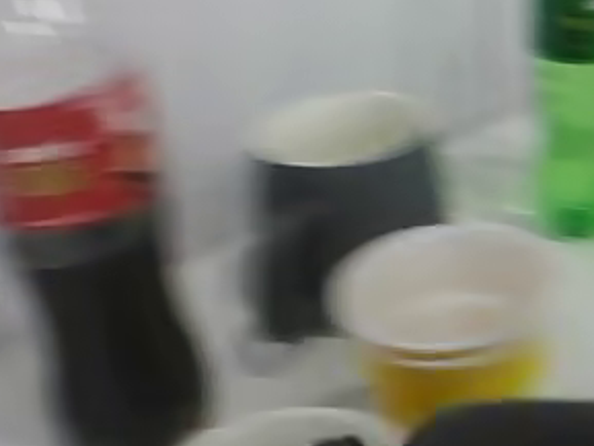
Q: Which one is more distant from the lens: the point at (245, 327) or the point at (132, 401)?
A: That's the point at (245, 327).
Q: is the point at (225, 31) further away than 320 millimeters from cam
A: yes
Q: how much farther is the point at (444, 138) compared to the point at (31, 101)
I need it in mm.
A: That's about 312 millimeters.
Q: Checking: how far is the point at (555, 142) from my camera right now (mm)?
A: Somewhere near 488 millimeters.
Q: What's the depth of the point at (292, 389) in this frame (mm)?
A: 426 millimeters from the camera.
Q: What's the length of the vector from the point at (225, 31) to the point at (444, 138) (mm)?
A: approx 180 millimeters
